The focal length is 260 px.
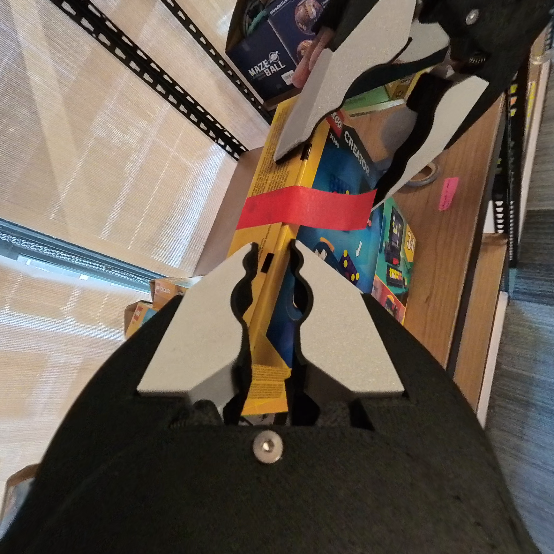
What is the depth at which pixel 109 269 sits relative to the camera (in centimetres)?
57.4

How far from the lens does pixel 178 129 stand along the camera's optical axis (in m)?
0.63

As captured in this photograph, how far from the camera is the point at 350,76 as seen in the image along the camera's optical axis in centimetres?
13.6

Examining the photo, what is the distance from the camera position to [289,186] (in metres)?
0.16

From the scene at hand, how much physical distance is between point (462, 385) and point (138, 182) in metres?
0.95

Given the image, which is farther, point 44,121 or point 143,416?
point 44,121

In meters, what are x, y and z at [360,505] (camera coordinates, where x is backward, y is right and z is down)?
(-0.044, 0.014, 0.038)

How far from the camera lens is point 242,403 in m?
0.16

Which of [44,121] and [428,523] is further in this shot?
[44,121]

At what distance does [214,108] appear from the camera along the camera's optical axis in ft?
2.22

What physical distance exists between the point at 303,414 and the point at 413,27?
241mm

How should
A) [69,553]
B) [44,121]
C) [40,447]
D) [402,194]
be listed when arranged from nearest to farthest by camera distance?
[69,553]
[402,194]
[44,121]
[40,447]

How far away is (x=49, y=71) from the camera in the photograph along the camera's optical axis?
0.45m

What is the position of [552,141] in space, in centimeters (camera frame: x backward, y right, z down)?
(-126.7, 137.7, -68.0)

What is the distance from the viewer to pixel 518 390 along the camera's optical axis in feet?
3.55

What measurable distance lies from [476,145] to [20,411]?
0.89m

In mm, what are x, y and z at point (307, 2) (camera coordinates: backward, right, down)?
(-496, 61, -553)

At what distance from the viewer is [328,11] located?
136 mm

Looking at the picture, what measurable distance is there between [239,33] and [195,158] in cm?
31.7

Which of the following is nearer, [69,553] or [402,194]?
[69,553]

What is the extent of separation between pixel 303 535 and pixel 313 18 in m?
0.76

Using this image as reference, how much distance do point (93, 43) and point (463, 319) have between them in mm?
807

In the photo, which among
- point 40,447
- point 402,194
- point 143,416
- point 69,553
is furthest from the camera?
point 40,447
